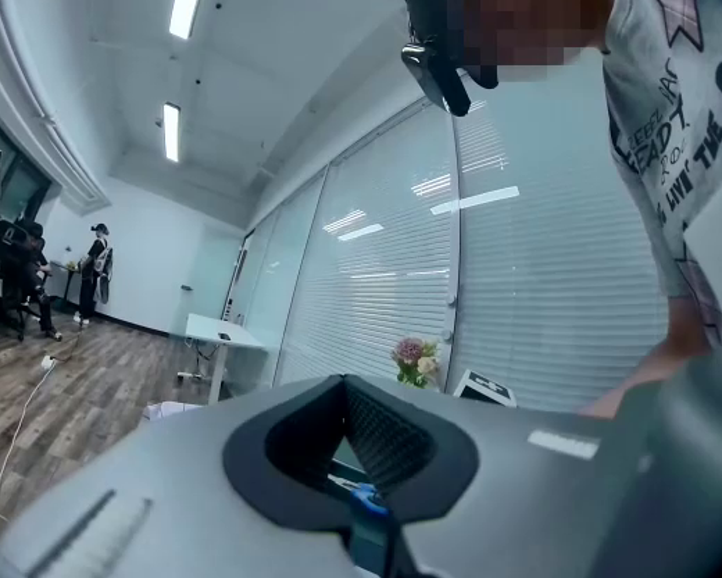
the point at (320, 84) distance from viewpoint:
171.8 cm
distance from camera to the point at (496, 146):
61.5 cm
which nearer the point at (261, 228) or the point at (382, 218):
The point at (382, 218)
